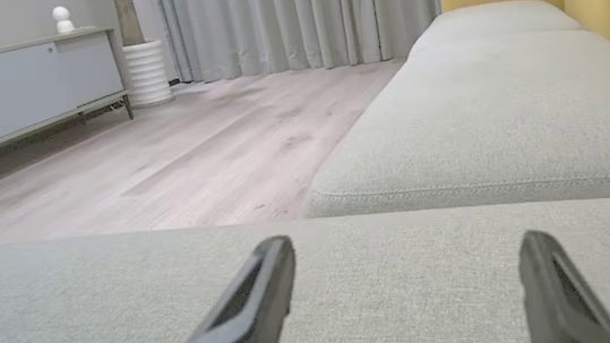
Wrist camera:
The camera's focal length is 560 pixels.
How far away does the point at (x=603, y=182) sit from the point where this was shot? 0.565 meters
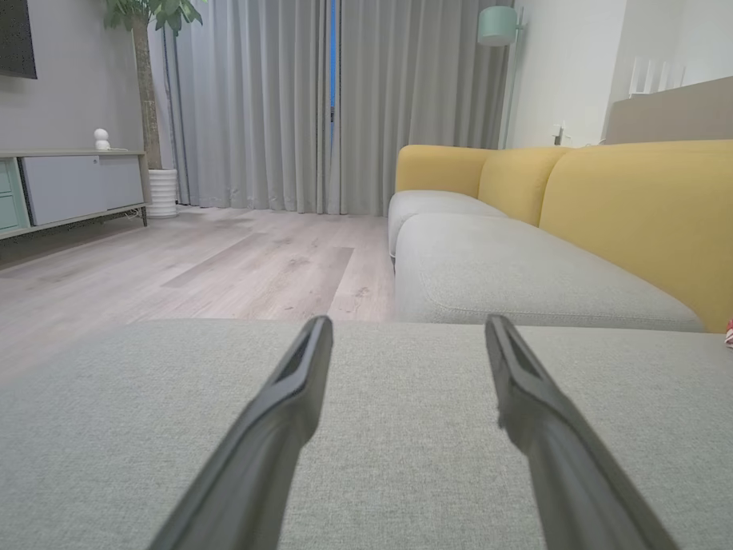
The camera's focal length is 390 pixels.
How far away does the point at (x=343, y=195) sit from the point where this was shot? 3.781 meters
